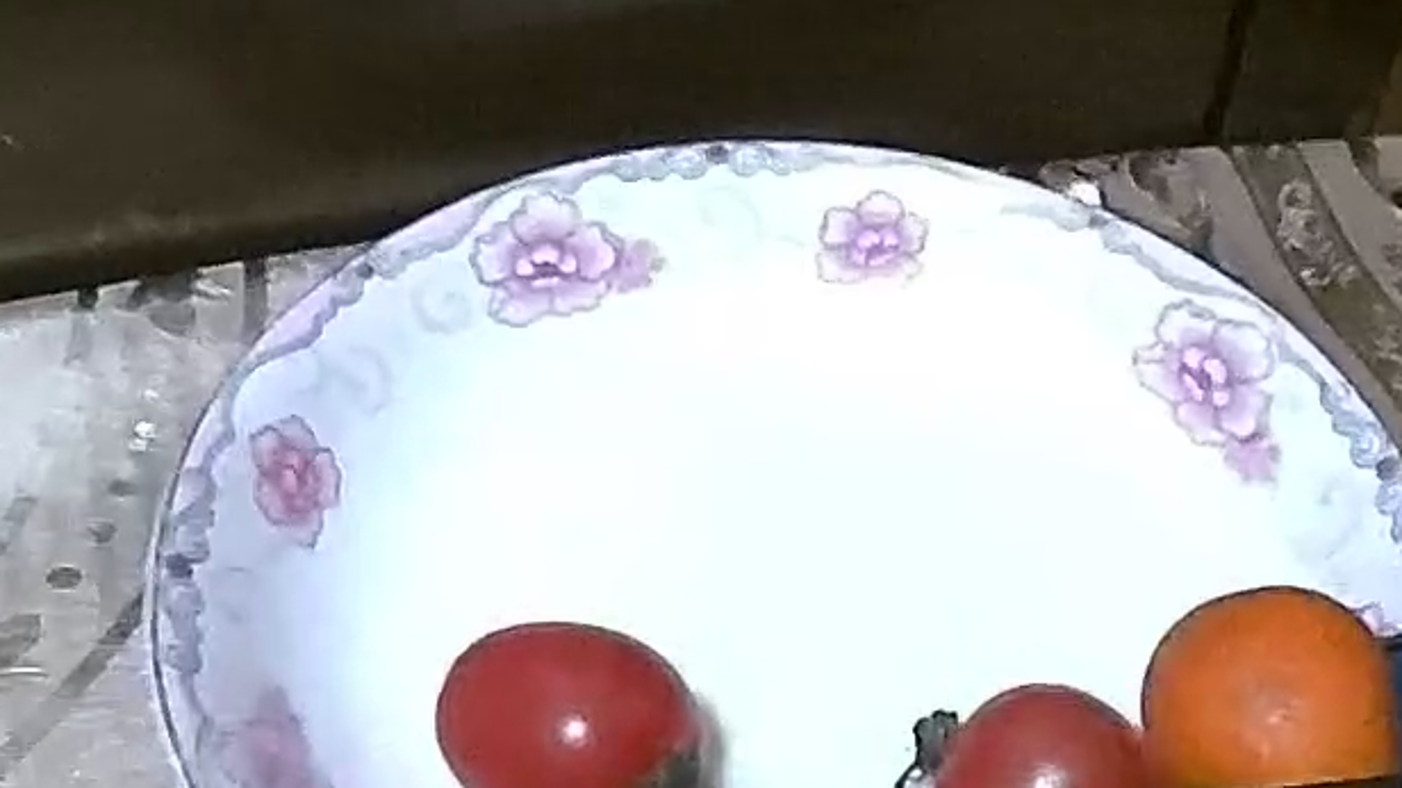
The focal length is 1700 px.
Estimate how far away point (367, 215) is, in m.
0.31
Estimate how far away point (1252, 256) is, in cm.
32.2
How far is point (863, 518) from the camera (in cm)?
26.1
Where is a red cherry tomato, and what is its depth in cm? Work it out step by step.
Position in the image: (563, 723)
Endpoints: (442, 749), (689, 699)
Apparent size = sqrt((689 - 442)^2 + (749 - 699)^2) = 252 px
True size: about 3.2 cm
Depth = focal length * true size / apparent size = 1700 * 3.2 / 252 = 21.6 cm
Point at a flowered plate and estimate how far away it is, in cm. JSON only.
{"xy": [877, 433], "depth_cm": 27.3}
